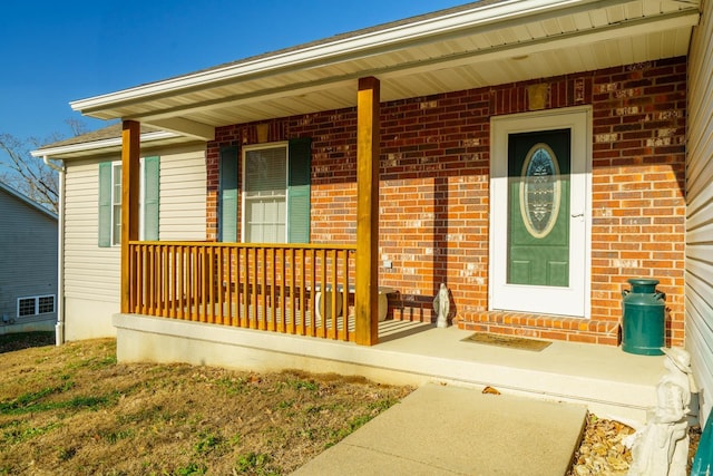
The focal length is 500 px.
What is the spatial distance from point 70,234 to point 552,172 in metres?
8.64

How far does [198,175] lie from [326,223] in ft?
8.30

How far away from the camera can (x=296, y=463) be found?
2949 millimetres

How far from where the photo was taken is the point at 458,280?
5148 mm

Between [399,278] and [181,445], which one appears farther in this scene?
[399,278]

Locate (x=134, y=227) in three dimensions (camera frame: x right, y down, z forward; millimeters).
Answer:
(-2667, -120, 6016)

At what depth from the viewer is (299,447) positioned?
10.4 feet

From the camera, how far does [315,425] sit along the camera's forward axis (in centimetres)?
352

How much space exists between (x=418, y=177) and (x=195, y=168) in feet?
12.3

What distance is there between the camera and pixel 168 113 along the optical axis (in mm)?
5762

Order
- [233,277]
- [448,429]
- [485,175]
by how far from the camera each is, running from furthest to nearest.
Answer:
[233,277] → [485,175] → [448,429]

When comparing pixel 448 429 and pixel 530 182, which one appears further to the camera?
pixel 530 182

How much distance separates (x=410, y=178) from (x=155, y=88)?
286cm

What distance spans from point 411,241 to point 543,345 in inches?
70.4

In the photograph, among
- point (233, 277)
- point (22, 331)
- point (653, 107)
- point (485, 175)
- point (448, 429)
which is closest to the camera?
point (448, 429)

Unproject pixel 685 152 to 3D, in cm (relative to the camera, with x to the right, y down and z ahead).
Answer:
(267, -69, 406)

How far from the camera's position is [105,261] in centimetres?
884

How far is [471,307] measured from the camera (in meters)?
5.06

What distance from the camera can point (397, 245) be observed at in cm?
558

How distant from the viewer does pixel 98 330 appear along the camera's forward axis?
910 centimetres

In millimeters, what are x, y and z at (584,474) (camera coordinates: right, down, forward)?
(1199, 1243, 2639)

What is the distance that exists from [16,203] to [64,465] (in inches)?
694

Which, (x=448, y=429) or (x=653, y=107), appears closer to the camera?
(x=448, y=429)
